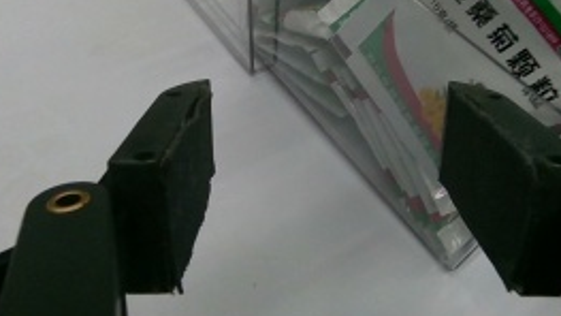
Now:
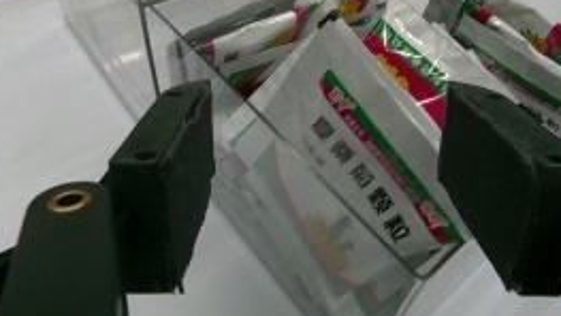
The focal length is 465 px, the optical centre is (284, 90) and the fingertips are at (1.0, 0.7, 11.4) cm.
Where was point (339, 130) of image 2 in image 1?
out of view
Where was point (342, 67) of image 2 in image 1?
out of view
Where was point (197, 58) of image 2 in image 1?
out of view
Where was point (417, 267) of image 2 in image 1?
out of view
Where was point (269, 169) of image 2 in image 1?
[381, 47]
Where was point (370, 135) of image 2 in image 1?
out of view
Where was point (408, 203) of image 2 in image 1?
[559, 64]
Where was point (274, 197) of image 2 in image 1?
[380, 79]
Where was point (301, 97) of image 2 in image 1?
out of view
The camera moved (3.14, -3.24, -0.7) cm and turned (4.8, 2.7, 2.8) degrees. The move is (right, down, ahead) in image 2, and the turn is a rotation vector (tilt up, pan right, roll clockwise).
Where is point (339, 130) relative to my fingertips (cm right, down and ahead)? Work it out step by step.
Match in image 1: out of view, so can't triangulate
Depth by eye ≈ 14.1 cm
Right of the camera = (x − centre x) × depth ÷ focal length = (339 − 284) × 14.1 ÷ 465 = 1.7 cm
Down from the camera = (y − centre y) × depth ÷ focal length = (130 − 90) × 14.1 ÷ 465 = 1.2 cm
From the fingertips = (right, down, depth) − fingertips = (1.7, 1.2, 14.1) − (1.0, 0.7, 11.4) = (0.7, 0.5, 2.7) cm
Between the fingers? no
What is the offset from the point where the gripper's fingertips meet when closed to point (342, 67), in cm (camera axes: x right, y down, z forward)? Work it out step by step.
Match in image 1: out of view, so can't triangulate
Depth by eye ≈ 13.6 cm
Right of the camera = (x − centre x) × depth ÷ focal length = (342 − 284) × 13.6 ÷ 465 = 1.7 cm
Down from the camera = (y − centre y) × depth ÷ focal length = (67 − 90) × 13.6 ÷ 465 = -0.7 cm
From the fingertips = (right, down, depth) − fingertips = (1.7, -0.7, 13.6) − (1.0, 0.7, 11.4) = (0.7, -1.4, 2.2) cm
Between the fingers? no
